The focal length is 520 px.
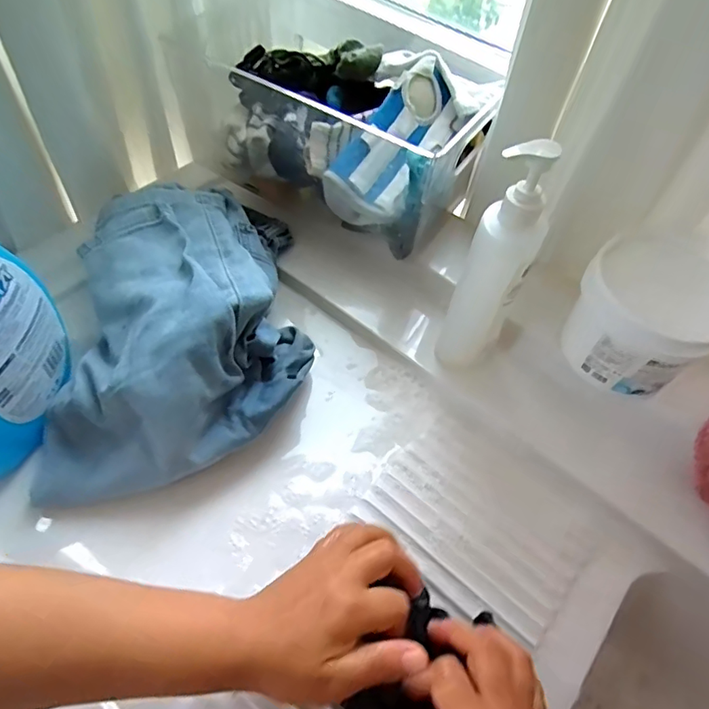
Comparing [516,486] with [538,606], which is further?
[516,486]

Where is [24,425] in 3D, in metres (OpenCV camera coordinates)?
(-0.282, 0.061, 0.446)

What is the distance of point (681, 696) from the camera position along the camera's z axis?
514mm

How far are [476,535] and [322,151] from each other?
415mm

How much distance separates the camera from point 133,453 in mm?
424

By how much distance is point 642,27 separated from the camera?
0.389 m

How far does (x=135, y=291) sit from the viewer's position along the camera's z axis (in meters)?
0.472

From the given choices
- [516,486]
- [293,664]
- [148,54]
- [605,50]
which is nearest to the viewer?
[293,664]

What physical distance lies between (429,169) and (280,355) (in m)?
0.224

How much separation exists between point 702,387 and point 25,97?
2.478ft

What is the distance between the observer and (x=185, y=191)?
60.2cm

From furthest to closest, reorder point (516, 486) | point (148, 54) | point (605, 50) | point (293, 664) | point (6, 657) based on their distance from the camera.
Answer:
point (148, 54), point (516, 486), point (605, 50), point (293, 664), point (6, 657)

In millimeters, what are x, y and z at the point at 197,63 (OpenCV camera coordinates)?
(-184, -342, 623)

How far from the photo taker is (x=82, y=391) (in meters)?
0.433

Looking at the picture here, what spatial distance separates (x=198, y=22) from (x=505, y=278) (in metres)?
0.461

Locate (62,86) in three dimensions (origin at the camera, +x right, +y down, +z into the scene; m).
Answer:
(-0.292, -0.268, 0.529)

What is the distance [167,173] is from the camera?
708mm

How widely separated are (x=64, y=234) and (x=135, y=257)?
18.2 centimetres

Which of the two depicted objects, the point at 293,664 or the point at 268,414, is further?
the point at 268,414

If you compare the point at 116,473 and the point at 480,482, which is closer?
the point at 116,473

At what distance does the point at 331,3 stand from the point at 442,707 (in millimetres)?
760

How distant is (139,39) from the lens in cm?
55.3

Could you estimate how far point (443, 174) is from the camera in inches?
20.17
